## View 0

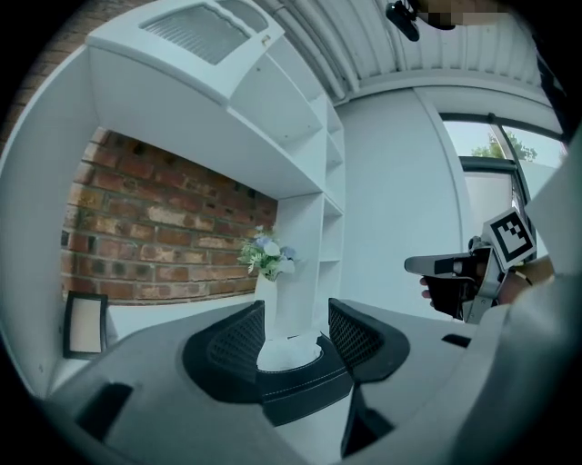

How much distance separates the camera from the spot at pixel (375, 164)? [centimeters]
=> Around 88.6cm
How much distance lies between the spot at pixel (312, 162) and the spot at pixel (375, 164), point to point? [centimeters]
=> Around 68.7cm
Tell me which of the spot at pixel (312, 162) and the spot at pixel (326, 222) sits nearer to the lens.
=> The spot at pixel (312, 162)
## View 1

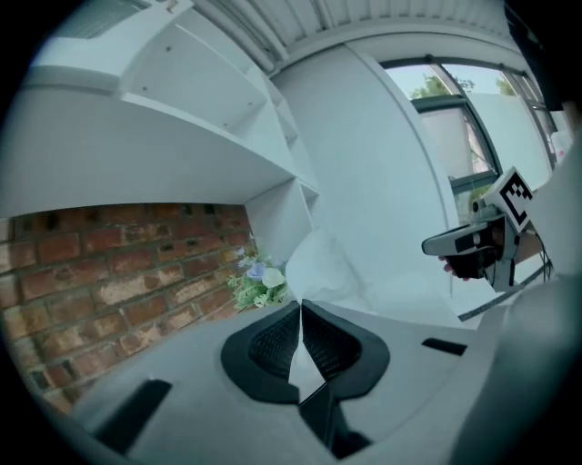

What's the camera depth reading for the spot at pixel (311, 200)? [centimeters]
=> Around 64.3cm
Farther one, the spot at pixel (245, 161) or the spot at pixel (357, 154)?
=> The spot at pixel (357, 154)
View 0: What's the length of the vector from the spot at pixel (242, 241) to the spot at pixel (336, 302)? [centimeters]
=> Around 52.0cm
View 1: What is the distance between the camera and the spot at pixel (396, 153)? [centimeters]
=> Around 60.4cm
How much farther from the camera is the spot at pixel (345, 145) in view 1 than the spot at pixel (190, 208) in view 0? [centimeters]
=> 31.7cm
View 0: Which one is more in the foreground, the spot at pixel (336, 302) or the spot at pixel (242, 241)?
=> The spot at pixel (336, 302)
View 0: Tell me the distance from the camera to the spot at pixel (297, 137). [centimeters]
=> Around 58.3cm
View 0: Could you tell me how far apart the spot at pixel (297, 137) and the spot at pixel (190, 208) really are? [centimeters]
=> Around 55.8cm
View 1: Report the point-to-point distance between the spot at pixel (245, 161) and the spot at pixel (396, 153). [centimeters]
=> Around 82.6cm
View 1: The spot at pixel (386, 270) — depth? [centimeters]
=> Around 72.7cm
